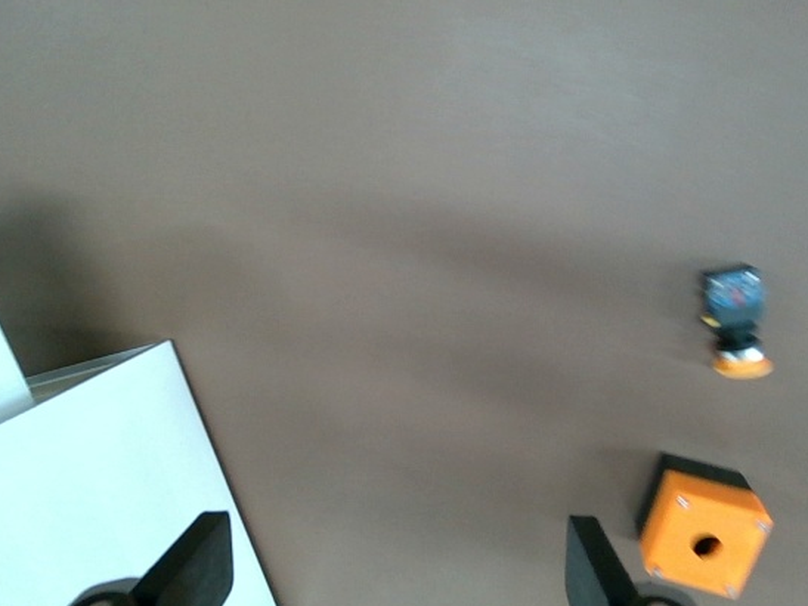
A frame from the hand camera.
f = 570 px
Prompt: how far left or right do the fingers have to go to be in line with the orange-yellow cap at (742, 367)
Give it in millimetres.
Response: Roughly 238 millimetres right for the orange-yellow cap at (742, 367).

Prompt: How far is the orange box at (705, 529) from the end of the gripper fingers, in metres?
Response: Something like 0.358 metres.

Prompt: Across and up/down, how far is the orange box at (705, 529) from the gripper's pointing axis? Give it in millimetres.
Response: The sideways and vertical offset from the gripper's axis to the orange box at (705, 529) is 215 millimetres right and 131 millimetres down.

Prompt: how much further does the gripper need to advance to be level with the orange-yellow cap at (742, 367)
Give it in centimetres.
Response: 26.2 centimetres along the approach axis.

